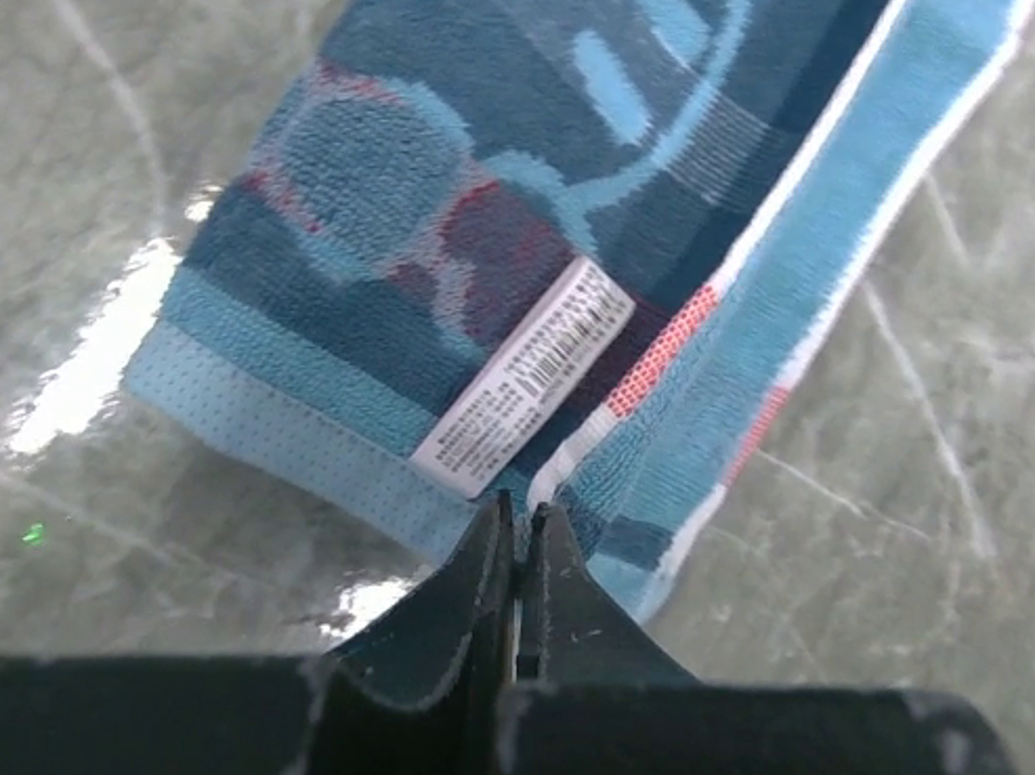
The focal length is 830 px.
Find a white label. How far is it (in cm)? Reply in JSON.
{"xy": [582, 313], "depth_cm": 17.8}
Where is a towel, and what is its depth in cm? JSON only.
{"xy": [685, 106], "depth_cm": 18.0}
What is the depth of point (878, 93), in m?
0.195
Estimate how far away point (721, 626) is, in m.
0.214
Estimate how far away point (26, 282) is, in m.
0.149
